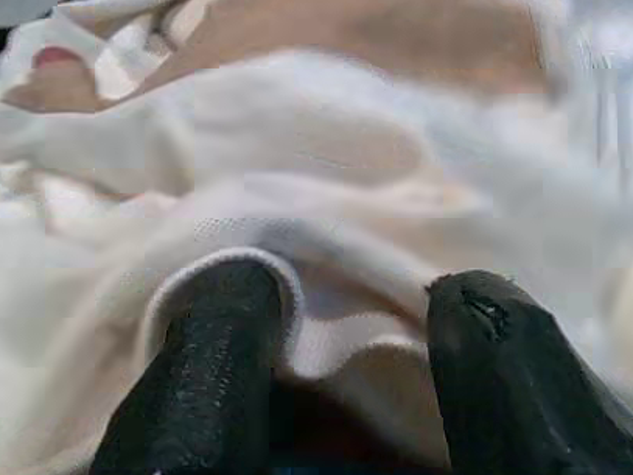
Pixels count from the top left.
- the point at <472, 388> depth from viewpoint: 0.07 meters.
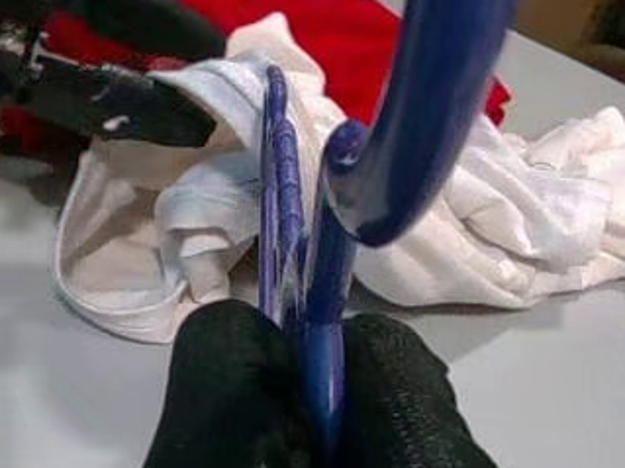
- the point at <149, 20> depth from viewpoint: 0.32 meters.
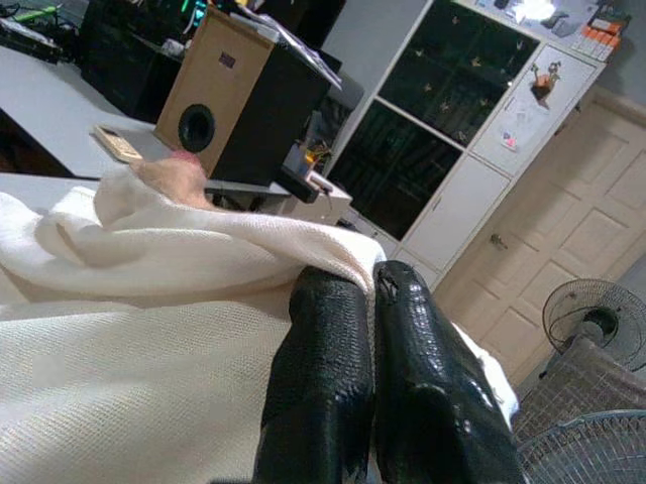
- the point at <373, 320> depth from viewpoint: 0.08 meters.
